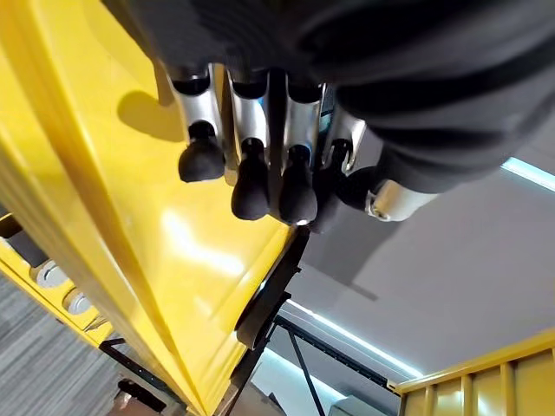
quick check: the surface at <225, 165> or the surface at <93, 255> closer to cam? surface at <225, 165>
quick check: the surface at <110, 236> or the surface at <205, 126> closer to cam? surface at <205, 126>
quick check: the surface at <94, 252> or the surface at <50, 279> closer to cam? surface at <94, 252>
